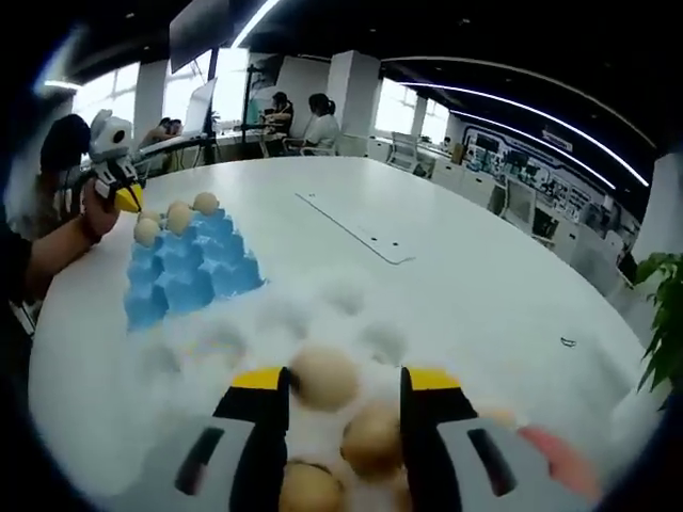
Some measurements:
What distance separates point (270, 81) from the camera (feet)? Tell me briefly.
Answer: About 4.3 feet from the camera.
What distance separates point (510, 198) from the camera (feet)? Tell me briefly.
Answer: About 5.0 feet.
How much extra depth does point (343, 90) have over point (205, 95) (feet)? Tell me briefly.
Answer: Approximately 8.7 feet.
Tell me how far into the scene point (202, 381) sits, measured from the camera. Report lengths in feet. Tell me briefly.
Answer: About 0.3 feet from the camera.
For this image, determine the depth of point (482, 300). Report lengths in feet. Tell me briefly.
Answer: Approximately 0.8 feet.
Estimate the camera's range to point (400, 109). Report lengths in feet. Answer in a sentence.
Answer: I'd estimate 14.5 feet.
